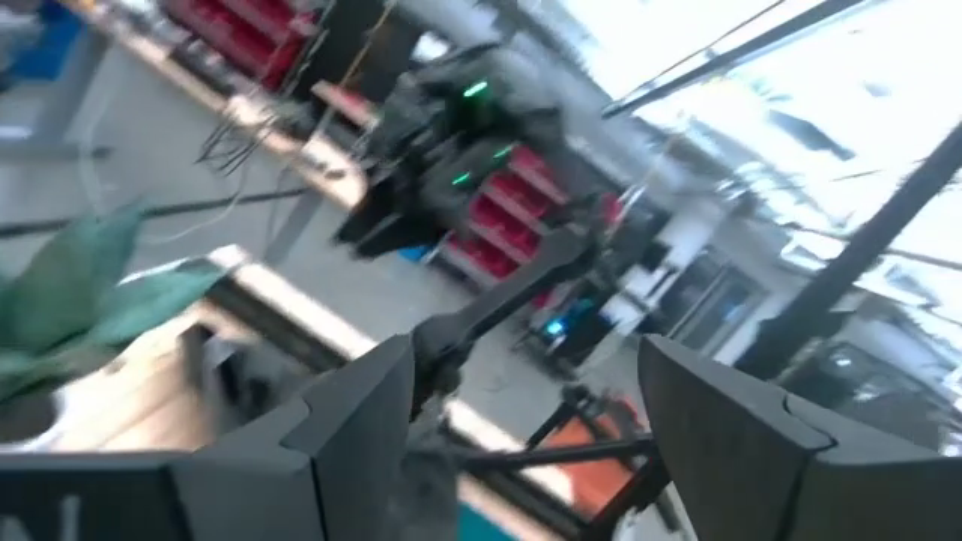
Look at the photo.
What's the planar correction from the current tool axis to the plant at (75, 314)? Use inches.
To center the plant at (75, 314) on the tool axis, the gripper moves 10.6 inches left and 2.9 inches down.

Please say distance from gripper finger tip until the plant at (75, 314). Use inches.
The fingertips are 13.1 inches from the plant at (75, 314).

